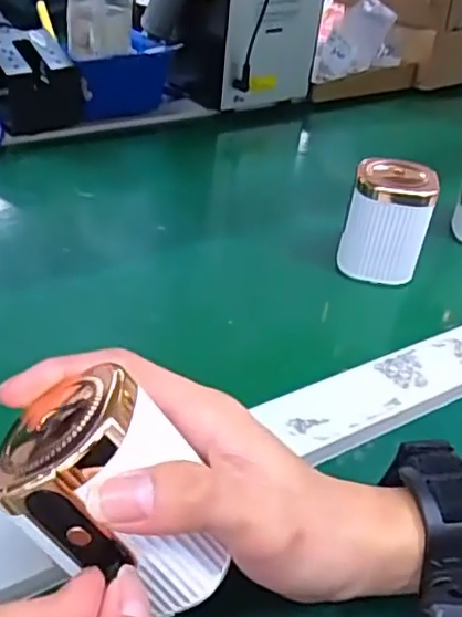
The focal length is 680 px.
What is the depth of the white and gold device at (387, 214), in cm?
47.0
